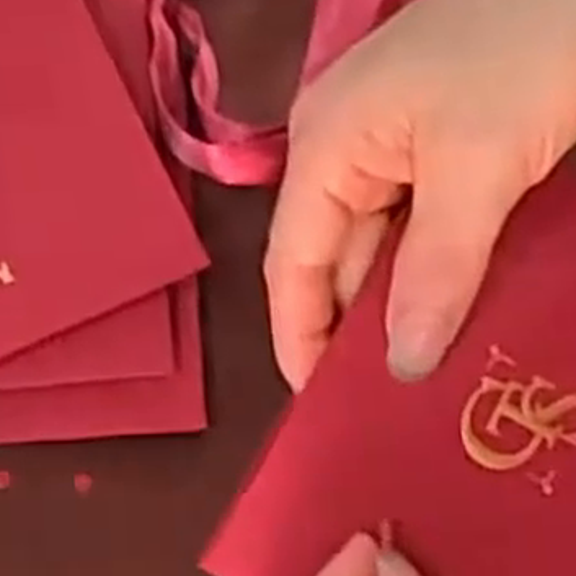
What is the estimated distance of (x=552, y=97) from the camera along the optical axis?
274 millimetres

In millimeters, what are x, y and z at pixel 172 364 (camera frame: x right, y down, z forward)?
(-32, 21, 335)

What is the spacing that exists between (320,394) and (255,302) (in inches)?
2.86

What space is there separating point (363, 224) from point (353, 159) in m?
0.02

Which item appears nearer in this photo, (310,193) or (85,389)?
(310,193)

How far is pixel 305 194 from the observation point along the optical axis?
0.29 m

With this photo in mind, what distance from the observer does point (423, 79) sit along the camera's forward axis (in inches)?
11.07

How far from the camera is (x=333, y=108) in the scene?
0.941ft

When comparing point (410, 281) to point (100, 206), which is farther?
point (100, 206)

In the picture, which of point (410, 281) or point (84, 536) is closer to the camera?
point (410, 281)

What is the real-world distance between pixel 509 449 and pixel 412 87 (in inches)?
3.66

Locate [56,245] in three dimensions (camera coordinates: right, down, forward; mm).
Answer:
(-64, -12, 334)

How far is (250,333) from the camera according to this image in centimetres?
36.3

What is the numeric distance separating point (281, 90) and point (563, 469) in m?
0.15

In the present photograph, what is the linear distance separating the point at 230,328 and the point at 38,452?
2.68 inches

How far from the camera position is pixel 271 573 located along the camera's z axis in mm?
302

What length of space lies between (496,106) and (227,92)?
14.1 cm

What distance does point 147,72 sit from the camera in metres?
0.35

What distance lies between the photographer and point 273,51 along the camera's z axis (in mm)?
394

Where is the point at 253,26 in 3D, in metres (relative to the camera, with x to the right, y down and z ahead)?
(-0.011, -0.083, 0.394)

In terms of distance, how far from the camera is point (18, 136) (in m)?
0.34
